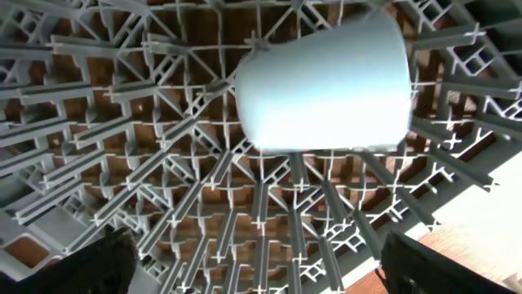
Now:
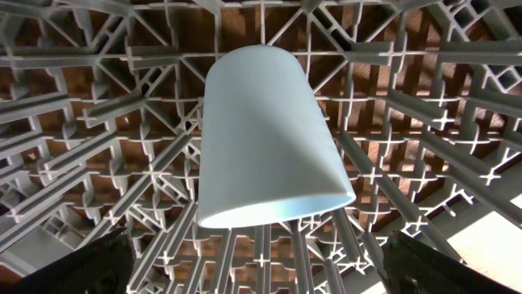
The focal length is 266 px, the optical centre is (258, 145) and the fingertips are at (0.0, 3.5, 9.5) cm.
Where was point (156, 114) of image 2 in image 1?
[167, 101]
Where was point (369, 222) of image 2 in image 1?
[358, 200]
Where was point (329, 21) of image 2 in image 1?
[315, 17]
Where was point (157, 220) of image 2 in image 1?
[165, 199]
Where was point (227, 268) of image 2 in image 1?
[227, 241]
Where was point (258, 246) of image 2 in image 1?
[255, 212]
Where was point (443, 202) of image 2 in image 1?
[425, 179]
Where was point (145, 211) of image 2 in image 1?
[155, 191]
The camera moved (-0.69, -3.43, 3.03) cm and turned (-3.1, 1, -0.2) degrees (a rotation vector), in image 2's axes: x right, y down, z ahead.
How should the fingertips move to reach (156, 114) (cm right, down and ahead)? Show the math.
Match in image 1: (167, 101)
Lens distortion: small
Corrected for the turn = (167, 101) rotated by (3.1, -1, 0.2) degrees = (161, 85)
Shift in y = 85 - 114 = -29 px
Pixels from centre = 85 - 145 = -60 px
Depth = (focal length · move down - pixels from centre · move ahead) / shift = (266 · (-3.43) - (-60) · 3.03) / (-29) = (-912.38 - (-181.8)) / (-29) = -730.58 / (-29) = 25.2 cm
Right of the camera ≈ -9.8 cm
Down from the camera ≈ -3.0 cm
Offset = (right, down, depth) - fingertips = (-9.8, -3.0, 25.2) - (0.0, 3.5, 9.5) = (-9.8, -6.5, 15.7) cm
Between the fingers? no
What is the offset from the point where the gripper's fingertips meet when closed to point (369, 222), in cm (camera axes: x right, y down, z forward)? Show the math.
Match in image 1: (358, 200)
Lens distortion: small
Corrected for the turn = (358, 200) rotated by (3.1, -1, 0.2) degrees = (352, 185)
Shift in y = 185 - 222 = -37 px
Pixels from centre = 185 - 145 = 40 px
Depth = (focal length · move down - pixels from centre · move ahead) / shift = (266 · (-3.43) - 40 · 3.03) / (-37) = (-912.38 - 121.2) / (-37) = -1033.58 / (-37) = 27.9 cm
Right of the camera = (x - centre x) · depth / focal length = (369 - 258) · 27.9 / 266 = 11.6 cm
Down from the camera = (y - centre y) · depth / focal length = (222 - 145) · 27.9 / 266 = 8.1 cm
Offset = (right, down, depth) - fingertips = (11.6, 8.1, 27.9) - (0.0, 3.5, 9.5) = (11.6, 4.6, 18.4) cm
Between the fingers? no
